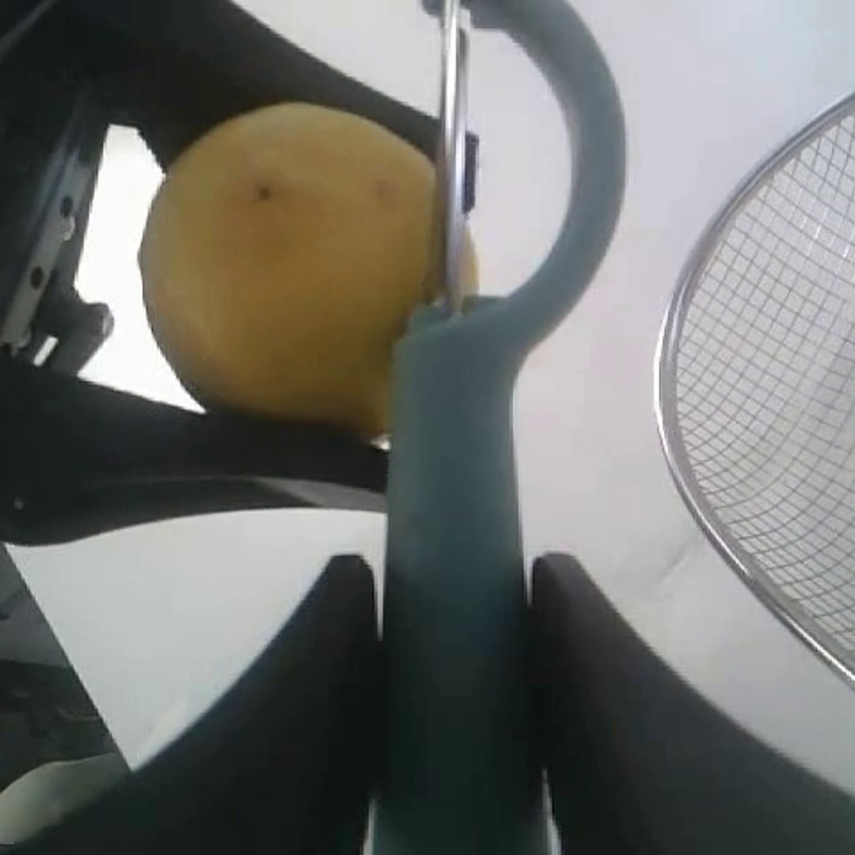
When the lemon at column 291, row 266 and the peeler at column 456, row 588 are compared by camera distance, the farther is the lemon.
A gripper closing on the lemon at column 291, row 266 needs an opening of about 4.3 centimetres.
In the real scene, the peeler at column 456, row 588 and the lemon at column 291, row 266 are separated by 5.1 centimetres, point to point.
